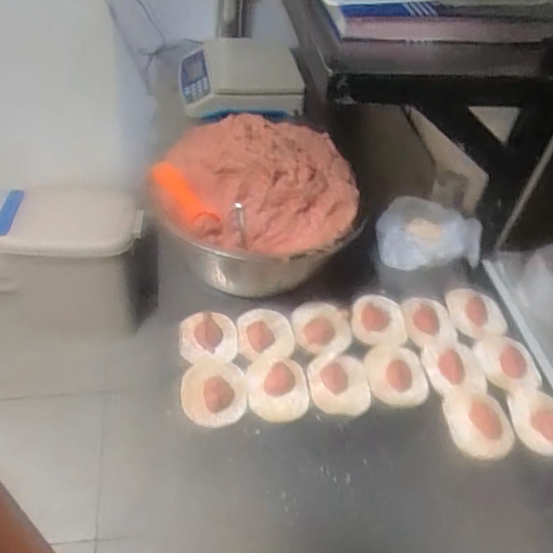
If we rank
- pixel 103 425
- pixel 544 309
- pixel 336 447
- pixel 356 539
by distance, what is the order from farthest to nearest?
pixel 103 425
pixel 544 309
pixel 336 447
pixel 356 539

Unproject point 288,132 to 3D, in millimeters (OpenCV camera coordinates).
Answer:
(16, -191, 736)

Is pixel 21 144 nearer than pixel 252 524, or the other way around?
pixel 252 524

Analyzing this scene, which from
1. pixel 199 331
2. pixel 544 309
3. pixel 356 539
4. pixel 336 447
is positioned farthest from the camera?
pixel 544 309

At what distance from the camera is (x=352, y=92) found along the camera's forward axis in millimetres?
624

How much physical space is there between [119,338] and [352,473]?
113.3 cm

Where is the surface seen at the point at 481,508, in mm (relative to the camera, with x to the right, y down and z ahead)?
(212, 240, 574)

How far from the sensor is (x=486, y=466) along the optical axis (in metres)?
0.608

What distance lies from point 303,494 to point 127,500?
94.9 centimetres

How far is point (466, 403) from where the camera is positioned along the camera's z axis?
2.158 ft

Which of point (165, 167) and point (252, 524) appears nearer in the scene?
point (252, 524)

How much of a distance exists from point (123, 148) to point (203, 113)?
0.366m

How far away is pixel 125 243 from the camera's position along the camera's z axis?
4.807 feet

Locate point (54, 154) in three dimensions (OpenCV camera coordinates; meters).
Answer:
(-0.608, -0.333, 1.521)

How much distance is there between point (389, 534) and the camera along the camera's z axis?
1.801 ft

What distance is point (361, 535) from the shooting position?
54.7 cm

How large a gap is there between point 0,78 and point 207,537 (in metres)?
1.436

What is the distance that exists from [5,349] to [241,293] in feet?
3.968

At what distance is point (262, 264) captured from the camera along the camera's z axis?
2.144 ft

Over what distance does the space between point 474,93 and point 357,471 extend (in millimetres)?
430

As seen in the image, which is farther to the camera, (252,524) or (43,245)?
(43,245)

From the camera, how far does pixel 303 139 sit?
74.0 cm

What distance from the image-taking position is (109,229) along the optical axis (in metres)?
1.480
